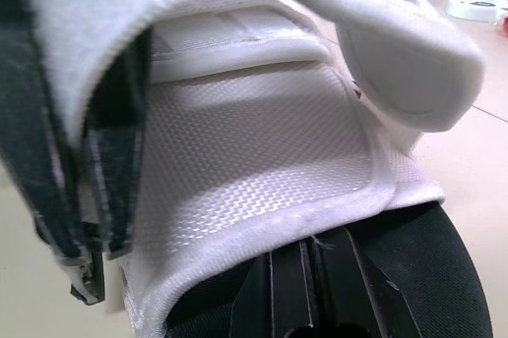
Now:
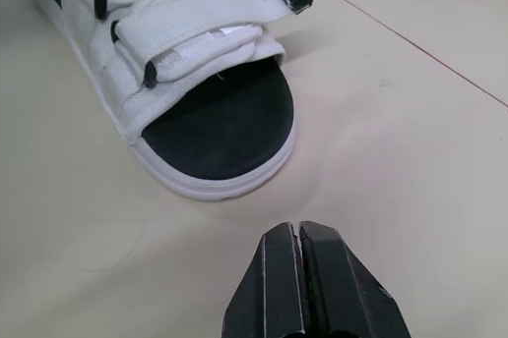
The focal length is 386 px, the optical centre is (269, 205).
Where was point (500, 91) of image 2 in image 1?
out of view
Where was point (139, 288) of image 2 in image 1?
out of view
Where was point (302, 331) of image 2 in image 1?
on the gripper
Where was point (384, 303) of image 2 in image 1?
on the gripper
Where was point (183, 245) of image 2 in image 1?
out of view
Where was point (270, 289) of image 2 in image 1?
on the gripper
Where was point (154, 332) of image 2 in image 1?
out of view
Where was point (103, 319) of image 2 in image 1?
out of view
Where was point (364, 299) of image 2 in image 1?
on the gripper
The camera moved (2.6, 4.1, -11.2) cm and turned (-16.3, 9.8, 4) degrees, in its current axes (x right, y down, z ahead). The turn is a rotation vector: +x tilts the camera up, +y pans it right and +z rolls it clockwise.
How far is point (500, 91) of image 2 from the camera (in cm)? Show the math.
Match in image 1: out of view, so can't triangulate
Depth by eye: about 27.0 cm
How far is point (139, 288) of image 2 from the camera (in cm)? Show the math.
Match in image 1: out of view, so can't triangulate
Depth by eye: about 15.9 cm
